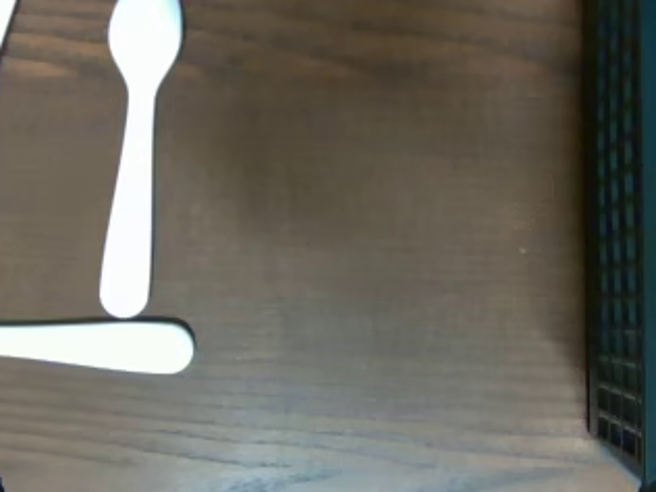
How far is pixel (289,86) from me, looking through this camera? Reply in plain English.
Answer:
The depth is 31.6 centimeters.
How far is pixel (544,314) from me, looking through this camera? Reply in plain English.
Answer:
The depth is 30.9 centimeters.
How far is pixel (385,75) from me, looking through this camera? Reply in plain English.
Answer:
The depth is 31.8 centimeters.
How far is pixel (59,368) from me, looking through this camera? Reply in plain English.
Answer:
The depth is 30.3 centimeters.
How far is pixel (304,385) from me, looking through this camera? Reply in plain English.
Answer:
The depth is 30.4 centimeters.
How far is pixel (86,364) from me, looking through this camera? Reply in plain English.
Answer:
The depth is 30.2 centimeters.
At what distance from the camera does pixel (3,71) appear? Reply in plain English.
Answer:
31.5 centimeters or so.
